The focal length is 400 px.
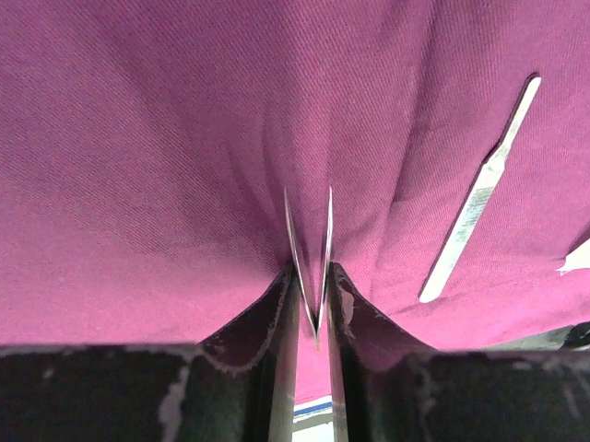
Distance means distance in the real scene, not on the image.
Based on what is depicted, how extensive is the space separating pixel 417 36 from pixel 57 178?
0.291 feet

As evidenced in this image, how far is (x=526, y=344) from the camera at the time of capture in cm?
31.4

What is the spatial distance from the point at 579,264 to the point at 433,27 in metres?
0.171

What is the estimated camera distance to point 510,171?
132 millimetres

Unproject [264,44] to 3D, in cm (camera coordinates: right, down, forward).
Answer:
(-0.6, -3.6, 8.1)

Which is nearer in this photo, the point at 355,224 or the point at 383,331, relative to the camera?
the point at 383,331

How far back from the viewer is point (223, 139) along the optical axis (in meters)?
0.097

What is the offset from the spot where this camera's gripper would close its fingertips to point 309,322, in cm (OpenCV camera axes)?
(0.0, 2.8, 3.5)

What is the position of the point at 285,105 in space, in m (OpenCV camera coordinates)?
(-0.002, -0.027, 0.093)

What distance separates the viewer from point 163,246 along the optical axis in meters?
0.122

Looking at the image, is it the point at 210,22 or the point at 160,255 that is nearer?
the point at 210,22

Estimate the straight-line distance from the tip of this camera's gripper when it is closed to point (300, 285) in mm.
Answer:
9

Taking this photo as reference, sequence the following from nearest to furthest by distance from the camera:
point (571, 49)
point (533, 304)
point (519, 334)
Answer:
1. point (571, 49)
2. point (533, 304)
3. point (519, 334)

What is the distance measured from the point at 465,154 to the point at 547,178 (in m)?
0.045

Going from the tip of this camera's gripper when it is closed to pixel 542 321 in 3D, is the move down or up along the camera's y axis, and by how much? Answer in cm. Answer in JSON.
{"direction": "down", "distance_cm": 5.2}

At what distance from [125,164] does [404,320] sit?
16.5 centimetres

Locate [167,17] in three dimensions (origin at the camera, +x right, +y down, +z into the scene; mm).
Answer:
(-23, -37, 74)

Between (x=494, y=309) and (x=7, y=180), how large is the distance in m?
0.239

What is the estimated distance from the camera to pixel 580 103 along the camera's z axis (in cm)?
11.4

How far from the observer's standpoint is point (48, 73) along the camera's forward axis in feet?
0.254

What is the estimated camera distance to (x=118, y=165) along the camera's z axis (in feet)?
0.318

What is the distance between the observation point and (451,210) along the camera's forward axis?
14.1 centimetres

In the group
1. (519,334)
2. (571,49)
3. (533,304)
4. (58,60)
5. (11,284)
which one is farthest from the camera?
(519,334)

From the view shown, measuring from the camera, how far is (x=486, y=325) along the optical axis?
0.824 feet

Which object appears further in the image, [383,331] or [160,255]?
[160,255]

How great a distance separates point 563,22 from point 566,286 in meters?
0.196

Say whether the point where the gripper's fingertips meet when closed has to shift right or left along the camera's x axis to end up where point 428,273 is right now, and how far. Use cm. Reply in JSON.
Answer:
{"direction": "right", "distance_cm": 5.4}
